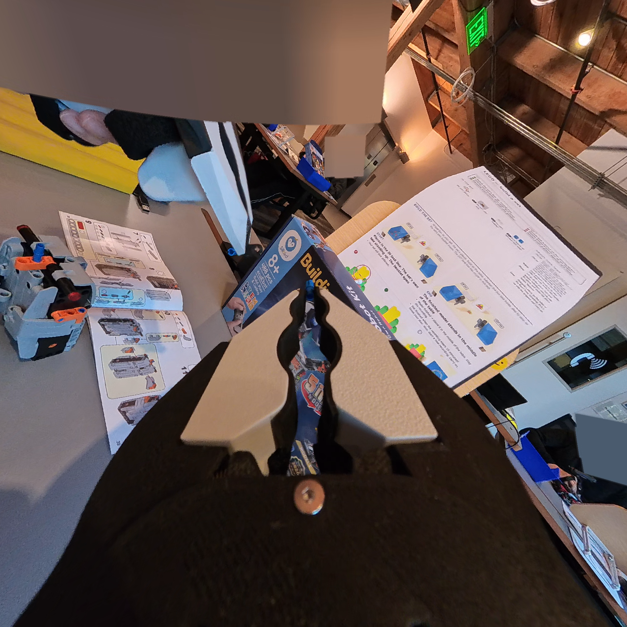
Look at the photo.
Operator: Looking at this photo, would you say the spot at pixel (x=478, y=362) is nearer to the camera than the spot at pixel (x=335, y=457)? Write 1 for yes and 0 for no.
Robot: 0
Operator: distance camera the board at pixel (x=475, y=271)
[inches] Just the number.
Robot: 16.2
Operator: Give the 3D distance separating the spot at pixel (x=4, y=140) and the board at pixel (x=475, y=271). [inches] Just the number.
Robot: 28.0
Operator: Distance to the spot at pixel (x=4, y=140) exceeds distance to the spot at pixel (x=88, y=436) by how much? [inches] Just the number.
Robot: 4.7
Operator: Is the spot at pixel (x=481, y=274) nearer the camera than the spot at pixel (x=584, y=578), or is it the reverse?
Robot: spot at pixel (x=481, y=274)
Operator: How far does the camera sit from the spot at pixel (x=432, y=217)? [inches] Just the number.
Robot: 17.3
Operator: how far is the spot at pixel (x=88, y=436) from the spot at pixel (x=584, y=578) in real life
[inches] Just the number.
Robot: 77.7
Operator: Tell me the distance between the spot at pixel (x=335, y=457) and the spot at pixel (x=481, y=274). [inches] Just the number.
Robot: 13.5
